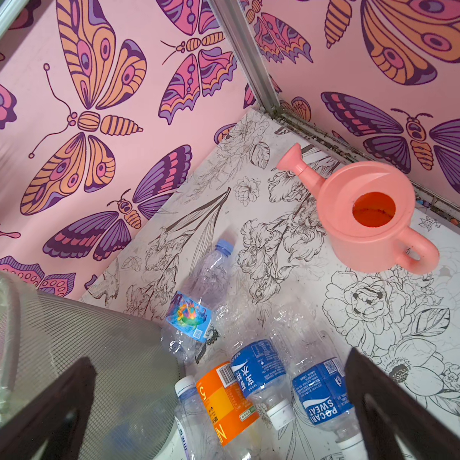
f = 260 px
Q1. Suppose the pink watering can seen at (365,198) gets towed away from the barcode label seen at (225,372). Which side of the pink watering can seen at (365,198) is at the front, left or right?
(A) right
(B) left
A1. (A)

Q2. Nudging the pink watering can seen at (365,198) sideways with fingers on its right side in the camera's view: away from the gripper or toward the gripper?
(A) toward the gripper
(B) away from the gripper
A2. (A)

